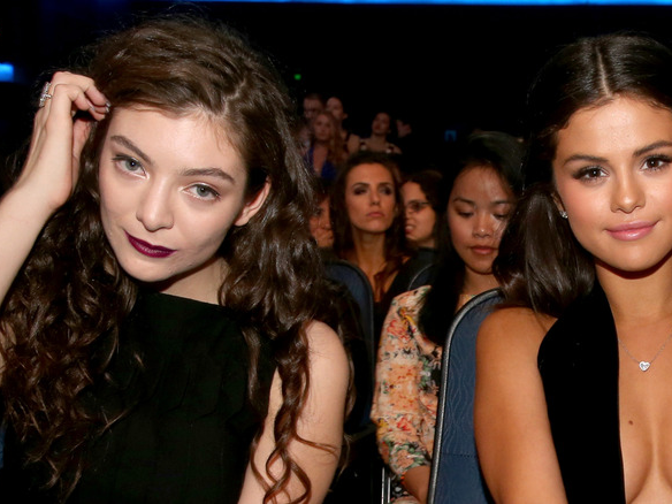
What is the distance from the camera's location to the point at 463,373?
193 cm

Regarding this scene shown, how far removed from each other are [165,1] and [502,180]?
5509 millimetres

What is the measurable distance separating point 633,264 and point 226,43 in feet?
3.04

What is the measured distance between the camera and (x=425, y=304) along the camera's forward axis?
2.88 m

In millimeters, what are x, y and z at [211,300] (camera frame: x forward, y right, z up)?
(1895, -271, -106)

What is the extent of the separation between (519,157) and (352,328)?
2.71 ft

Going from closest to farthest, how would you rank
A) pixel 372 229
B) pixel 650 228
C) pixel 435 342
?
pixel 650 228
pixel 435 342
pixel 372 229

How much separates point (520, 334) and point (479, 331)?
9 cm

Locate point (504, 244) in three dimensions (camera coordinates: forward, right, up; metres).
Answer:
(2.04, 0.40, 0.02)

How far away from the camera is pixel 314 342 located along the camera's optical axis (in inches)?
72.5

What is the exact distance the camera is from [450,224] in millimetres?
2955

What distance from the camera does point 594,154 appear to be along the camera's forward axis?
1.70 meters

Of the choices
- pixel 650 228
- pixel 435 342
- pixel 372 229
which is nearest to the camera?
pixel 650 228

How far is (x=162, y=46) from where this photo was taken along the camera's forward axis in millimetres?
1716

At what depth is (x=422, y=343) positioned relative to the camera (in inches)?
112

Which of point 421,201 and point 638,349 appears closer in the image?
point 638,349

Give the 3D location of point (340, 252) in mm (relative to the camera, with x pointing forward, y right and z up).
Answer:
(4489, 21, -3)

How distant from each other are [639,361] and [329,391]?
0.67 metres

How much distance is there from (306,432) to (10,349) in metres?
0.62

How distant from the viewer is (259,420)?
5.91ft

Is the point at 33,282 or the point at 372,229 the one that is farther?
the point at 372,229

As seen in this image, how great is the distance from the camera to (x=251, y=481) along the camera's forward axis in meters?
1.78

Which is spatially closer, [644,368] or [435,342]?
[644,368]
